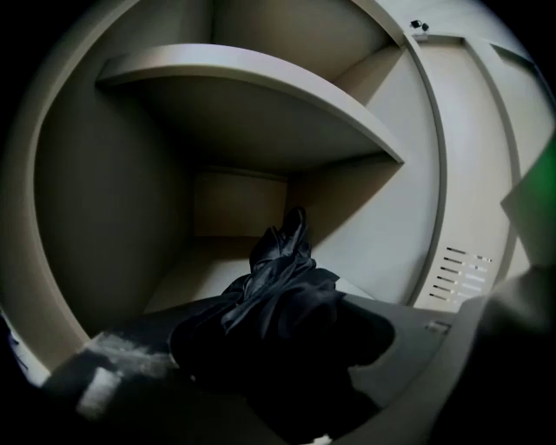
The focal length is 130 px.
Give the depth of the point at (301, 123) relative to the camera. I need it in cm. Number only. 11.9
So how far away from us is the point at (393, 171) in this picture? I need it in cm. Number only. 13.8
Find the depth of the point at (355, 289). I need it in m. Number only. 0.182
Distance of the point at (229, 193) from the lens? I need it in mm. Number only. 364
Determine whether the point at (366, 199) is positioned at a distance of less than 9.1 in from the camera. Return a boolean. True
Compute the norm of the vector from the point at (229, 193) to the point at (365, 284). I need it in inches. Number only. 15.2
